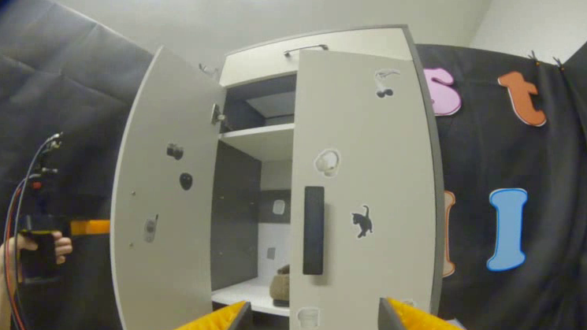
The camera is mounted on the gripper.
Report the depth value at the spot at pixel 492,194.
About 0.635 m.
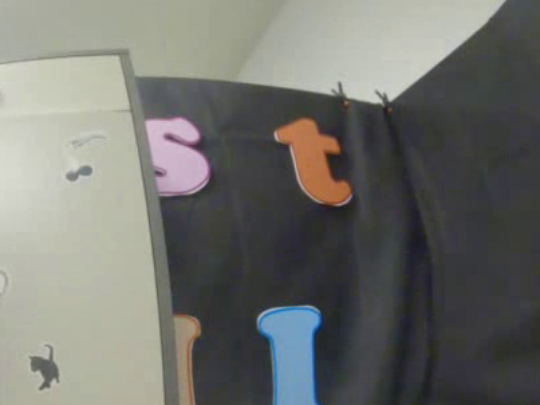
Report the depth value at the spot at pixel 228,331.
About 0.863 m.
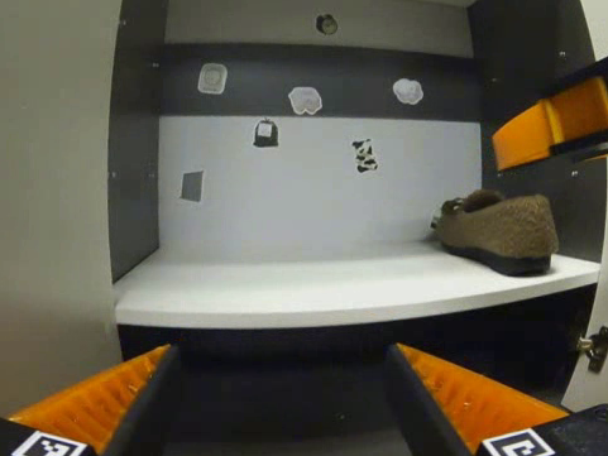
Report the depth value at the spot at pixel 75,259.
About 0.206 m.
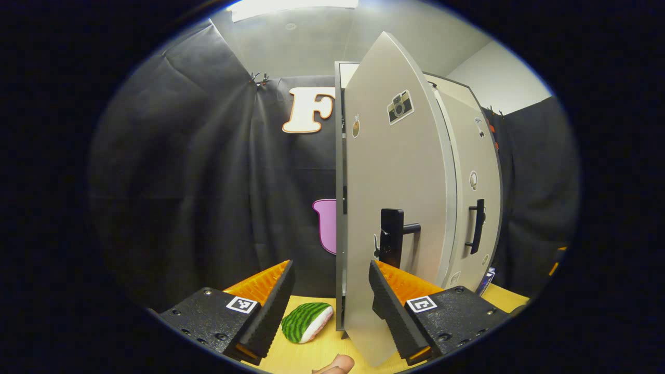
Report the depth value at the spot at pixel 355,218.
About 0.308 m.
